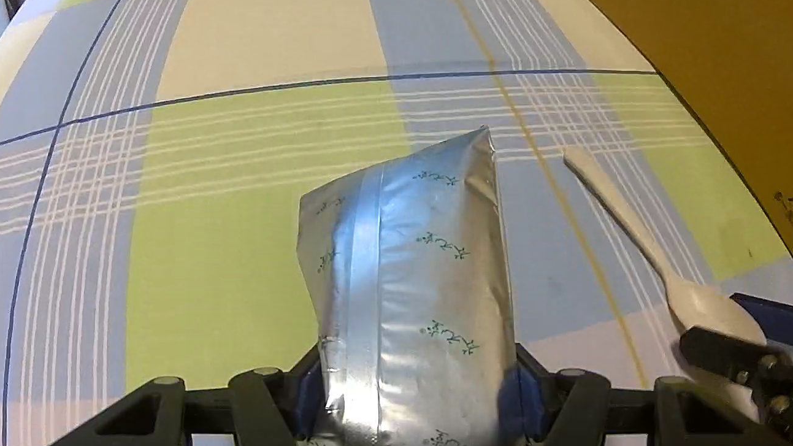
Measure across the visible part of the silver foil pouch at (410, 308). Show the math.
True size ≈ 5.9 cm
Edges: (316, 321), (511, 296)
Size in pixels = √((511 − 316)² + (321 − 296)²) = 197 px
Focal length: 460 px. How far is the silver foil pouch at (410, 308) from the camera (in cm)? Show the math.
Depth = focal length × true size / size in pixels = 460 × 5.9 / 197 = 13.8 cm
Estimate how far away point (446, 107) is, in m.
0.258
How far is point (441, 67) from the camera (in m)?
0.276
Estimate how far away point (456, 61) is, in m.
0.282
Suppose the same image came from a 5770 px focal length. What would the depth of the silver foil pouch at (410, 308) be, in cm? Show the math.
Depth = focal length × true size / size in pixels = 5770 × 5.9 / 197 = 172.8 cm
